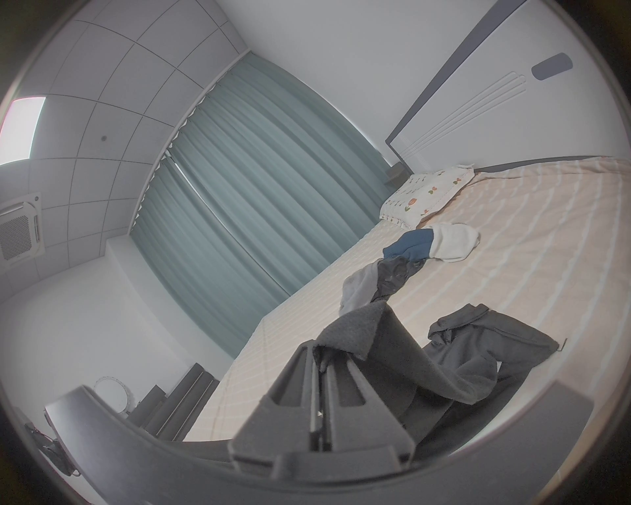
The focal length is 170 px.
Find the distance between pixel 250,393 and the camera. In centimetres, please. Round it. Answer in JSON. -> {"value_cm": 59}
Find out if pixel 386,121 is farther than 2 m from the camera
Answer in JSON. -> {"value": false}
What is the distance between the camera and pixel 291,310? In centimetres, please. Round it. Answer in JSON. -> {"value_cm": 118}
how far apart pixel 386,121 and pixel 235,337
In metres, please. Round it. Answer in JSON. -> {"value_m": 2.95}
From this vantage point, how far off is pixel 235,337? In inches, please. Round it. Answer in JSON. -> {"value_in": 86}
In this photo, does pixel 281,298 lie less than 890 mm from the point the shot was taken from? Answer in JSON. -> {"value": false}
